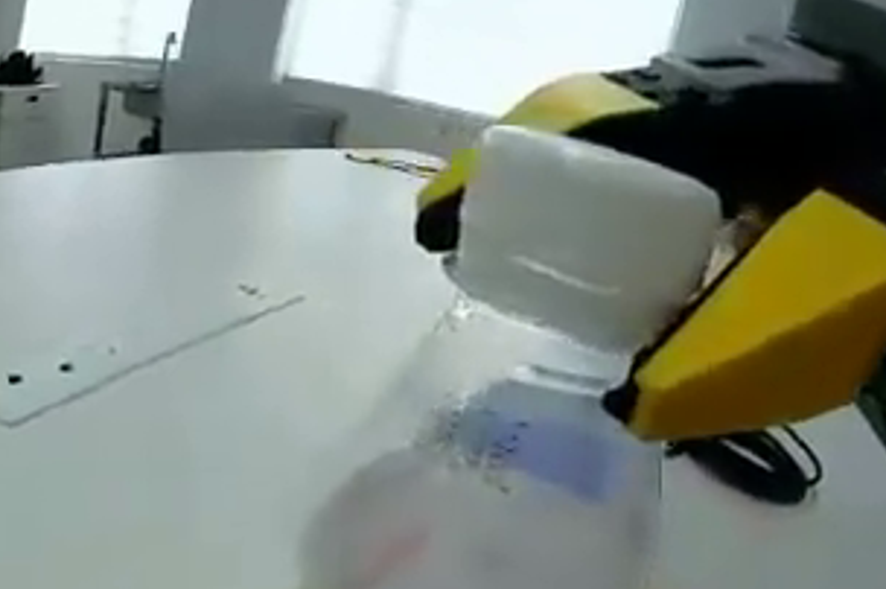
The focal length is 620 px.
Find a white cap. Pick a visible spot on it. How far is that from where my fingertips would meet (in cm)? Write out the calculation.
Where the fingertips would meet: pixel (433, 588), depth ≈ 12.4 cm
White cap: pixel (587, 240), depth ≈ 7.0 cm
Forward = object depth - fingertip depth = 7.0 - 12.4 = -5.4 cm
Right of the fingertips ≈ 1.9 cm
Down from the fingertips ≈ -6.3 cm
Straight-line distance = √(forward² + right² + down²) = √((-5.4)² + 1.9² + (-6.3)²) = 8.5 cm
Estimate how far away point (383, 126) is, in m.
2.595
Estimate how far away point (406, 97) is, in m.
2.533
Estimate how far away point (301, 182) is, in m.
1.007
